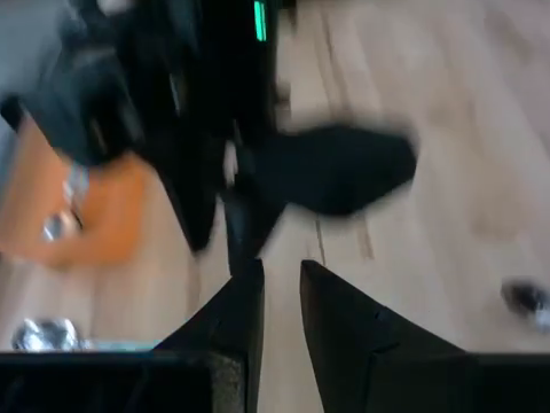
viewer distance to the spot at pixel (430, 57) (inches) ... 18.2
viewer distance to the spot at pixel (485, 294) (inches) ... 12.3
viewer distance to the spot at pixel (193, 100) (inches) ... 6.2
